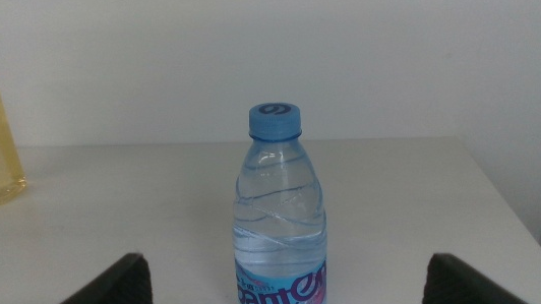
Q1. Determine whether pixel (372, 117) or pixel (300, 276) is closer to the camera.
A1. pixel (300, 276)

Q2. How far is pixel (240, 8) from where the picture was taken? I need it in millimetres.
A2. 570

Q3. Which is closer: pixel (29, 98), pixel (206, 181)?
A3. pixel (206, 181)

Q4. Tell me the distance from the camera to pixel (51, 206). I need it in millimetres.
A4. 507

